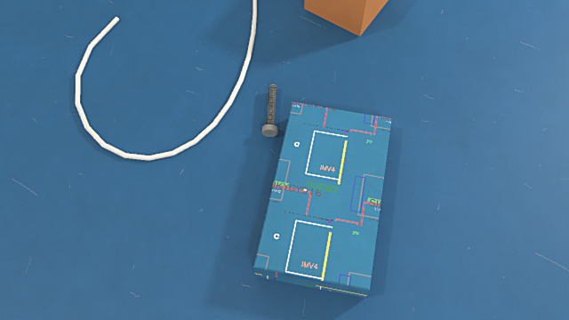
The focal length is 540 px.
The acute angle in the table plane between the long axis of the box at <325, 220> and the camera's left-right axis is 79 degrees.
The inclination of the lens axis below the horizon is 62 degrees.
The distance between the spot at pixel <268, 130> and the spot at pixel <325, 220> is 82 millimetres.
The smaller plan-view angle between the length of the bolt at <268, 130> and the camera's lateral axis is 87 degrees.
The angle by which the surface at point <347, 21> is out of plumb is 0 degrees.
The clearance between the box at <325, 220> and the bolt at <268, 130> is 7 millimetres.
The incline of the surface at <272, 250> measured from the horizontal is 0 degrees.
